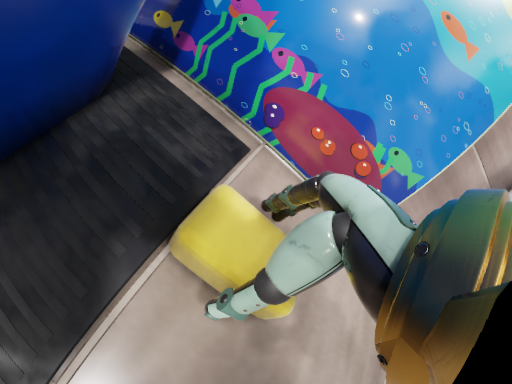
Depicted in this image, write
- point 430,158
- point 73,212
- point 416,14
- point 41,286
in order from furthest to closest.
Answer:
point 430,158
point 416,14
point 73,212
point 41,286

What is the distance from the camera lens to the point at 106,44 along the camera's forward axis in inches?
4.64

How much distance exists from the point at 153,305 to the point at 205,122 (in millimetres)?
201

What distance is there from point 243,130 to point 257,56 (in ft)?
0.34

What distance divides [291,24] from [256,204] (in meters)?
0.22

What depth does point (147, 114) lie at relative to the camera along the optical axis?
0.20m

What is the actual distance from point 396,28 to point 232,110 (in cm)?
24.2

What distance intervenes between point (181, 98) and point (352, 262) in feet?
0.85

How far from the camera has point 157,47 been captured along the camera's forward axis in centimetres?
26.1

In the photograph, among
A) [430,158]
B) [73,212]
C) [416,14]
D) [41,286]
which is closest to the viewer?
[41,286]

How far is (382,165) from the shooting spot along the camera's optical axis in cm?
24.8

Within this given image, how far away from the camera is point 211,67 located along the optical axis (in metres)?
0.26

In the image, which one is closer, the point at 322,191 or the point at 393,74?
the point at 322,191

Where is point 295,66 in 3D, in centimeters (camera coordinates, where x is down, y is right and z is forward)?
(-15.1, 4.8, 22.5)

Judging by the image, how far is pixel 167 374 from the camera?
0.09m

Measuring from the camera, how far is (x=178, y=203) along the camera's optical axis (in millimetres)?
167

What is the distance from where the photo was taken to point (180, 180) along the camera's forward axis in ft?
0.59

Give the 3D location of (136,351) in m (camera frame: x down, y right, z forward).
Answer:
(0.100, -0.075, 0.093)

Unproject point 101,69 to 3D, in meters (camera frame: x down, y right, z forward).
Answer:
(-0.113, -0.142, 0.138)

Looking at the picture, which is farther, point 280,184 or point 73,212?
point 280,184

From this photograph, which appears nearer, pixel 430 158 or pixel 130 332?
pixel 130 332

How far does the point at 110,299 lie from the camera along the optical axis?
100 millimetres
